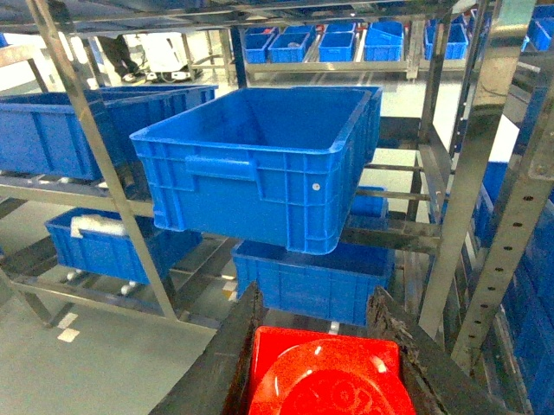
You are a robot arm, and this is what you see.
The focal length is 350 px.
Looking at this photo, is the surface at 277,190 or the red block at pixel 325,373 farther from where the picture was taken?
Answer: surface at 277,190
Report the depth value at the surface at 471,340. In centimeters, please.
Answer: 72.9
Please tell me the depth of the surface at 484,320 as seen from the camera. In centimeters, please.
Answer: 68.6
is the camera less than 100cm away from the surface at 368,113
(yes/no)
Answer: yes
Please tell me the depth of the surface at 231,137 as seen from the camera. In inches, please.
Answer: 32.7
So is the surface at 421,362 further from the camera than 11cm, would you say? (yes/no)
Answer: no
